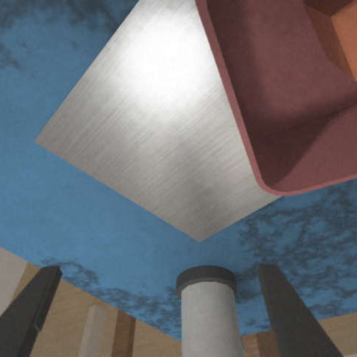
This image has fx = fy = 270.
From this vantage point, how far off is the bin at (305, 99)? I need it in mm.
208 millimetres.
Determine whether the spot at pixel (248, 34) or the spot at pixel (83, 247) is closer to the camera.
The spot at pixel (248, 34).
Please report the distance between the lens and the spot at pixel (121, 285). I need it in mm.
418 millimetres.
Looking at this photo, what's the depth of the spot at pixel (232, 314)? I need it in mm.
346 millimetres.
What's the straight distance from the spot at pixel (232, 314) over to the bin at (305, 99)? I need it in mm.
276 millimetres.
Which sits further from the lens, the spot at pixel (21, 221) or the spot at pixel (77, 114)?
The spot at pixel (21, 221).
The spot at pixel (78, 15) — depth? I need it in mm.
173 millimetres.
